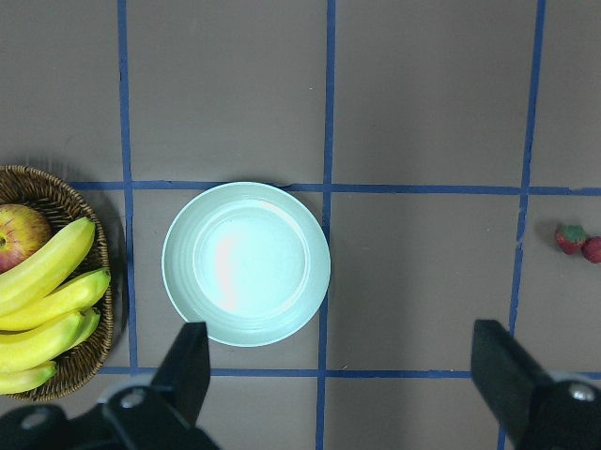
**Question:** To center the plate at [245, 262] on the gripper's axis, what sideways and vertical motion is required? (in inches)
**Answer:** It's 3.7 inches to the left and 3.3 inches down in the gripper's frame.

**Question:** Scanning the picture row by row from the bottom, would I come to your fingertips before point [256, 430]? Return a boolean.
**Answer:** False.

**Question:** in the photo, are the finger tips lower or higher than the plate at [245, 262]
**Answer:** The finger tips are lower in the photo.

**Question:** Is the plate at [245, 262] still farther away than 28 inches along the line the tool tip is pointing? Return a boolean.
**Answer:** False

